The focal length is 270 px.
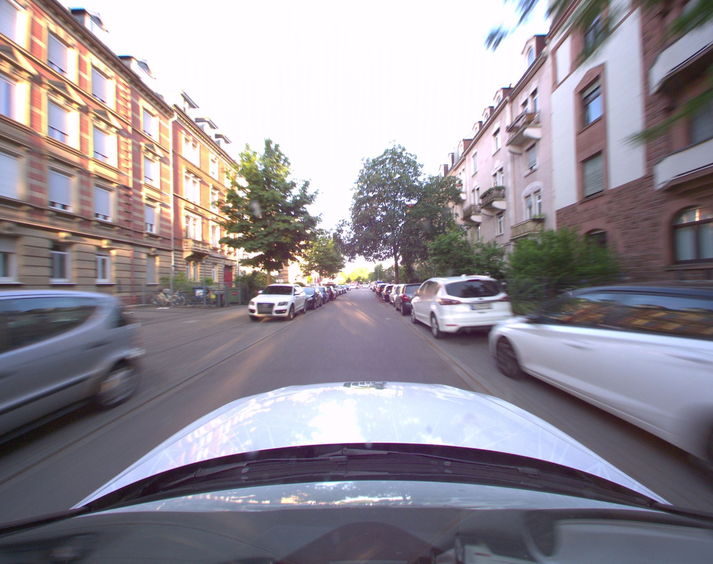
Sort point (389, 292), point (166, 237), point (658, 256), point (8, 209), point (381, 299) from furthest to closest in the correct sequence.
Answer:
point (381, 299), point (166, 237), point (389, 292), point (8, 209), point (658, 256)

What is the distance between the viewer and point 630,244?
11549 mm

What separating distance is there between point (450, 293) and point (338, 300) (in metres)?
20.4

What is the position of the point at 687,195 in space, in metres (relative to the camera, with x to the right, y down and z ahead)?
(11.38, -2.92, 9.31)

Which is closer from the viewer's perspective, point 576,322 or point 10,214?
point 576,322

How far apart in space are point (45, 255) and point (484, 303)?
19.3 metres

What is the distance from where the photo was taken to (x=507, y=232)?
21.0 meters

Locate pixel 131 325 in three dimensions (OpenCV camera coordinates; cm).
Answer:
(-341, 65, 396)

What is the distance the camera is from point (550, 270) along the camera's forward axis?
11.2 metres

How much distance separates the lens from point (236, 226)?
54.1 feet

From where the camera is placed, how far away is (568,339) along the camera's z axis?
120 inches

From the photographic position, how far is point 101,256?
1606 cm

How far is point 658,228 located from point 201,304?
2371 cm

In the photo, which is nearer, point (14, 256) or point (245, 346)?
point (245, 346)

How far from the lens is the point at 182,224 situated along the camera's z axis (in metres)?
22.8

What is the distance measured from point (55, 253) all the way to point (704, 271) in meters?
27.5

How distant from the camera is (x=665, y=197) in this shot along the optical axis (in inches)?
397

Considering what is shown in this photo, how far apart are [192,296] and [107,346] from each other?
1626 centimetres

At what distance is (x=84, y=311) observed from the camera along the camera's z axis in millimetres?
3439

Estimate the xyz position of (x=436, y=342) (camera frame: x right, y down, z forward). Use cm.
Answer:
(191, 155, 678)

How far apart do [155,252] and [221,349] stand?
58.3 feet

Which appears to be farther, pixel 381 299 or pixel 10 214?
pixel 381 299

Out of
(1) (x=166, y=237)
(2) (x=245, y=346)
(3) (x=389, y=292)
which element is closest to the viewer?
(2) (x=245, y=346)
